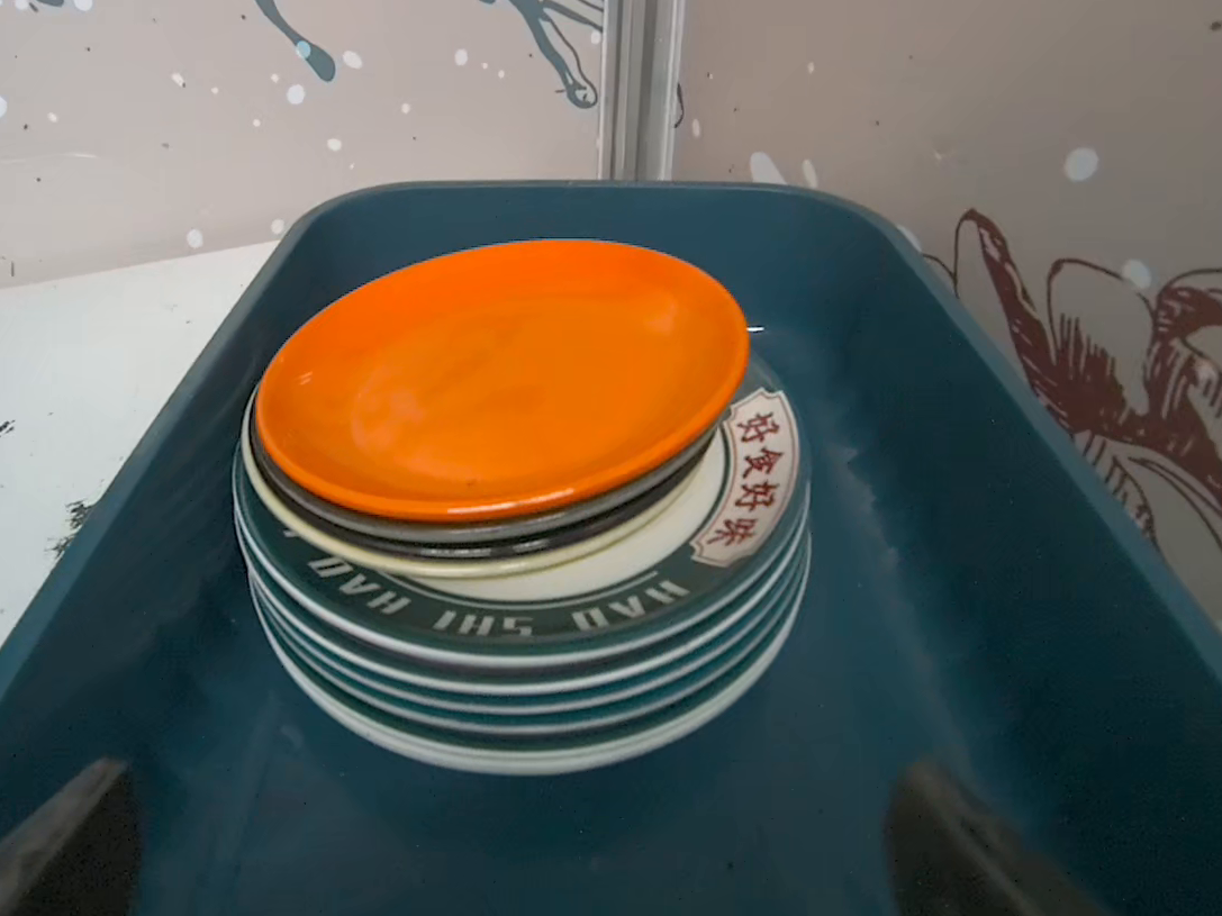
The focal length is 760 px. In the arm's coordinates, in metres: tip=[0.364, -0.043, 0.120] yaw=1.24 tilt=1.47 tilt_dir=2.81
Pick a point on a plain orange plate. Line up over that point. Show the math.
Plain orange plate: pixel (489, 390)
Going straight down, the gripper lands: below the picture
Gap right in the picture ≈ -0.007 m
Gap up in the picture ≈ 0.144 m
Picture right, in the arm's axes = (cos(yaw), sin(yaw)) = (cos(1.24), sin(1.24)) = (0.325, 0.946)
Picture up, in the arm's axes = (-sin(yaw), cos(yaw)) = (-0.946, 0.325)
Move = gap right × picture right + gap up × picture up = -0.007 × (0.325, 0.946) + 0.144 × (-0.946, 0.325) = (-0.138, 0.040) m
New position = tip + move = (0.364, -0.043) + (-0.138, 0.040) = (0.226, -0.003) m
Length of the move = √((-0.138)² + 0.040²) = 0.144 m
Lined up before moving (within 0.02 m)? 0.144 ≥ 0.02, so no
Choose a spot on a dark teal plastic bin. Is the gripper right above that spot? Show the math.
Dark teal plastic bin: pixel (957, 544)
Going straight down, the gripper lands: below the picture
Gap right in the picture ≈ 0.137 m
Gap up in the picture ≈ 0.117 m
Picture right, in the arm's axes = (cos(yaw), sin(yaw)) = (cos(1.24), sin(1.24)) = (0.325, 0.946)
Picture up, in the arm's axes = (-sin(yaw), cos(yaw)) = (-0.946, 0.325)
Move = gap right × picture right + gap up × picture up = 0.137 × (0.325, 0.946) + 0.117 × (-0.946, 0.325) = (-0.066, 0.168) m
New position = tip + move = (0.364, -0.043) + (-0.066, 0.168) = (0.298, 0.125) m
Length of the move = √((-0.066)² + 0.168²) = 0.180 m
Lined up (within 0.02 m)? 0.180 ≥ 0.02, so no
